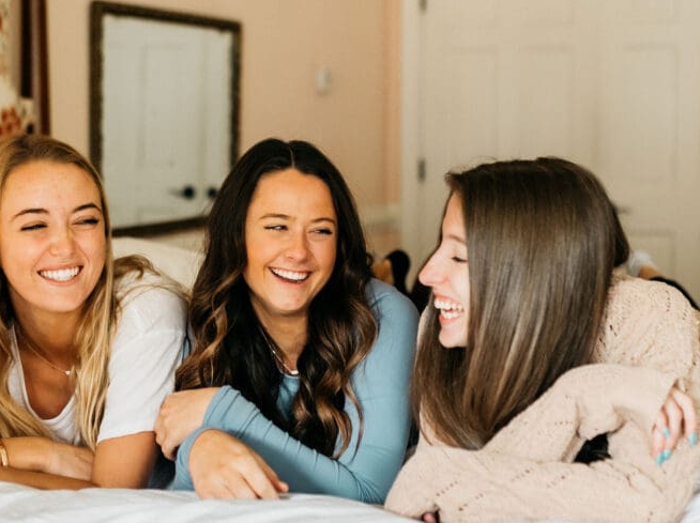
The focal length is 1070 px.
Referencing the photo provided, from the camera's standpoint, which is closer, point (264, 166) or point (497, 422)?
point (497, 422)

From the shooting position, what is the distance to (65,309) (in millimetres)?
1805

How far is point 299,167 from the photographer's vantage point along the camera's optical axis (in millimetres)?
1826

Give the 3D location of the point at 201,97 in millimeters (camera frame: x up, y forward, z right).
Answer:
(549, 3599, -497)

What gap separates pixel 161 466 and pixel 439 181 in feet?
10.3

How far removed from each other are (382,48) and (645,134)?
1.24m

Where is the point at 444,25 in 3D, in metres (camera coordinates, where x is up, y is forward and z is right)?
(1.03, 4.73, 0.41)

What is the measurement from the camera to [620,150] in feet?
15.2

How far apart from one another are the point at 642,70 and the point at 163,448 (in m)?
3.46

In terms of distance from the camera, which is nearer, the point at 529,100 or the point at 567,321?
the point at 567,321

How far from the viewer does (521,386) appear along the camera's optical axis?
4.91ft

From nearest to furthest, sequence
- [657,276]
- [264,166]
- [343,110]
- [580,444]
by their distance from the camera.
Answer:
[580,444] < [264,166] < [657,276] < [343,110]

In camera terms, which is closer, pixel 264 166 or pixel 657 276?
pixel 264 166

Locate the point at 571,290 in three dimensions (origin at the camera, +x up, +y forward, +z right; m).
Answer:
(-0.04, 1.48, 0.30)

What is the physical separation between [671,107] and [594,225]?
3315mm

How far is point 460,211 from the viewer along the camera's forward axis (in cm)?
155

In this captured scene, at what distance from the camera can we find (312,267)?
178 centimetres

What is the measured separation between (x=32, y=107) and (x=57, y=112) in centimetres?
19

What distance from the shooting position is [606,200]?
1521 millimetres

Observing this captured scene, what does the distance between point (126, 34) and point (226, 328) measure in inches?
65.1

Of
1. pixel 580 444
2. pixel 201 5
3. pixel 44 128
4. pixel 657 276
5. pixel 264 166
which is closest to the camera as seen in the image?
pixel 580 444

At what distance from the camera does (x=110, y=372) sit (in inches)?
70.6

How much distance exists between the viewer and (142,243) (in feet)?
8.62
